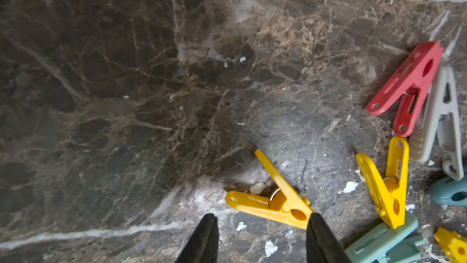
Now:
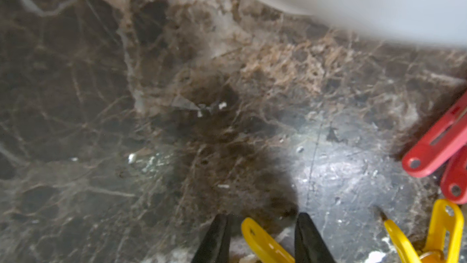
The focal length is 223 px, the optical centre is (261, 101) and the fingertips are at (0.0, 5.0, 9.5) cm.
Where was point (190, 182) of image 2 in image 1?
[216, 120]
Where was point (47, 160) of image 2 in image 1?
[104, 96]
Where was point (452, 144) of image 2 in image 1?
[398, 91]
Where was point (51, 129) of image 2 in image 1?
[110, 71]
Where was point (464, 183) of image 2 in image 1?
[408, 122]
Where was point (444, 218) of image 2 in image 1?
[396, 151]
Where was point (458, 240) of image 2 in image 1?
[406, 164]
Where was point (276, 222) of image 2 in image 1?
[279, 154]
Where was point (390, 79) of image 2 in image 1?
[357, 47]
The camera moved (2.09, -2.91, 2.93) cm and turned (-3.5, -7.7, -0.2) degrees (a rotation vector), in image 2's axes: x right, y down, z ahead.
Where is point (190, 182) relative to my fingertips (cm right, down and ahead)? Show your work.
In image 1: (216, 120)
Lens distortion: small
Corrected for the turn = (216, 120) rotated by (3.5, 7.7, 0.2) degrees = (247, 106)
Shift in y = 106 - 182 = -76 px
Pixels from centre = 106 - 101 = 5 px
Depth = (focal length · move down - pixels from centre · move ahead) / shift = (223 · (-2.91) - 5 · 2.93) / (-76) = (-648.93 - 14.65) / (-76) = -663.58 / (-76) = 8.7 cm
Right of the camera ≈ -2.8 cm
Down from the camera ≈ 3.0 cm
Offset = (right, down, depth) - fingertips = (-2.8, 3.0, 8.7) - (0.0, 5.0, 9.5) = (-2.8, -2.0, -0.8) cm
Between the fingers? no
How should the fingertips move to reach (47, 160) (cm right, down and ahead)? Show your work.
In image 1: (104, 96)
Lens distortion: small
Corrected for the turn = (104, 96) rotated by (3.5, 7.7, 0.2) degrees = (145, 83)
Shift in x = 145 - 47 = 98 px
Pixels from centre = 145 - 261 = -116 px
Depth = (focal length · move right - pixels from centre · move ahead) / shift = (223 · 2.09 - (-116) · 2.93) / 98 = (466.07 - (-339.88)) / 98 = 805.95 / 98 = 8.2 cm
Right of the camera ≈ -7.9 cm
Down from the camera ≈ 2.0 cm
Offset = (right, down, depth) - fingertips = (-7.9, 2.0, 8.2) - (0.0, 5.0, 9.5) = (-7.9, -3.0, -1.3) cm
Between the fingers? no
